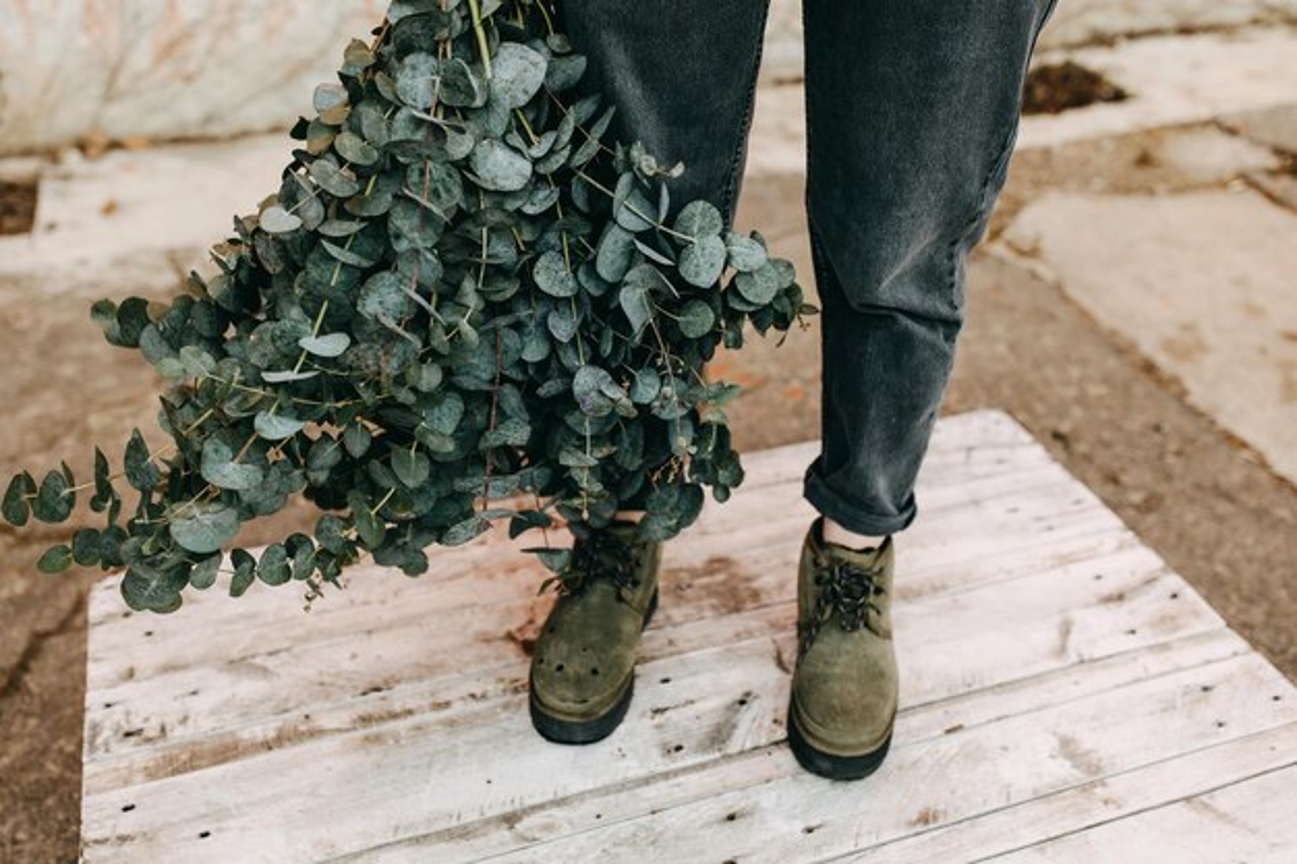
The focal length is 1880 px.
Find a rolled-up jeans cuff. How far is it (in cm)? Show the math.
Pixel: (854, 510)
Opposite edges: (802, 490), (906, 527)
Span in the image = √((906 - 802)² + (527 - 490)²) = 110 px
Real span ≈ 10.9 cm
Depth = focal length × real span / span in the image = 1880 × 10.9 / 110 = 186.3 cm
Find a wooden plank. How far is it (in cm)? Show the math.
Pixel: (458, 682)
Opposite edges: (94, 732), (1196, 599)
Span in the image = √((1196 - 94)² + (732 - 599)²) = 1110 px
Real span ≈ 117.2 cm
Depth = focal length × real span / span in the image = 1880 × 117.2 / 1110 = 198.5 cm
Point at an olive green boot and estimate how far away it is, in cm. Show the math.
Pixel: (844, 659)
Opposite edges: (823, 521), (842, 778)
Span in the image = √((842 - 823)² + (778 - 521)²) = 258 px
Real span ≈ 25.7 cm
Depth = focal length × real span / span in the image = 1880 × 25.7 / 258 = 187.3 cm
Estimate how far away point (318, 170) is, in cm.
155.4
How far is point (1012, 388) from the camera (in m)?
2.78
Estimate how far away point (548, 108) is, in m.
1.62
